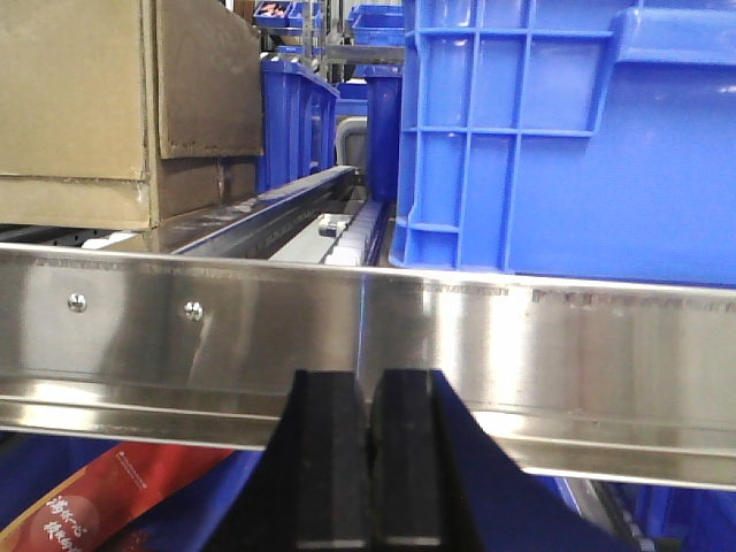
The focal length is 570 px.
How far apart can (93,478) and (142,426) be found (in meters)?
0.613

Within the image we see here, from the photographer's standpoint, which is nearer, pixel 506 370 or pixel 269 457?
pixel 269 457

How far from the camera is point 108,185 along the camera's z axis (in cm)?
43.0

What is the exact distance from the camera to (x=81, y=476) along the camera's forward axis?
0.783 metres

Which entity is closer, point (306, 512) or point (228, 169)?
point (306, 512)

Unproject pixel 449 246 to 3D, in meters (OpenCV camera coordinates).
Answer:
(0.047, -0.006, 0.326)

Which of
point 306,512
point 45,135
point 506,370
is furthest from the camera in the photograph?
point 45,135

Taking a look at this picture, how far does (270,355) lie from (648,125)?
0.727 feet

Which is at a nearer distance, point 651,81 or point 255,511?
point 255,511

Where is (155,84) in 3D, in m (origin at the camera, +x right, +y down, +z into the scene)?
(-0.156, -0.128, 0.424)

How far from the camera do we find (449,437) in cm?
8.9

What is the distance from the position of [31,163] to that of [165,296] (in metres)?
0.237

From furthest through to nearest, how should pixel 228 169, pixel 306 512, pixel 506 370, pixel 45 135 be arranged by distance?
pixel 228 169 → pixel 45 135 → pixel 506 370 → pixel 306 512

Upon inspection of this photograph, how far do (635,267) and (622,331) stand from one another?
0.228 feet

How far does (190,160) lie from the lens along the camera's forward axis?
49.5 centimetres

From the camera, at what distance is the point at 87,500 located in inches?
28.76

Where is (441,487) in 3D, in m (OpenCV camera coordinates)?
(0.011, 0.033, 0.083)

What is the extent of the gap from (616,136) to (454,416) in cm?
24.7

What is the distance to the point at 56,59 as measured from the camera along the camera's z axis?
407 mm

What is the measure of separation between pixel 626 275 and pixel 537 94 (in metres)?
0.110

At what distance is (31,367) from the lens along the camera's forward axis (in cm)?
27.8

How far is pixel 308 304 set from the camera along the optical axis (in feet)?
0.863

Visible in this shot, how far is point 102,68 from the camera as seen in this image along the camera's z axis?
1.342 feet
